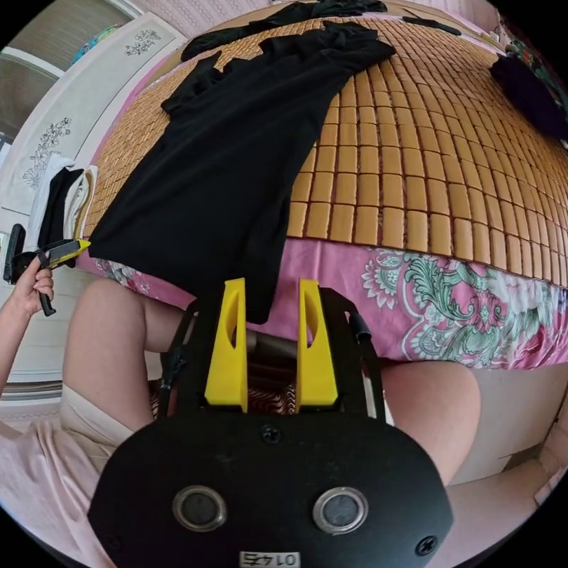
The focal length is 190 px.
Let me know the depth of the spot at pixel (433, 203). Round it.
approximately 0.15 m
Let me know the depth of the spot at pixel (429, 216). Round it.
approximately 0.15 m
Let me know the depth of the spot at pixel (289, 271). Round it.
approximately 0.19 m
Let me know the depth of the spot at pixel (350, 404). Round it.
approximately 0.06 m
Let me know the depth of the spot at pixel (369, 268). Round it.
approximately 0.17 m
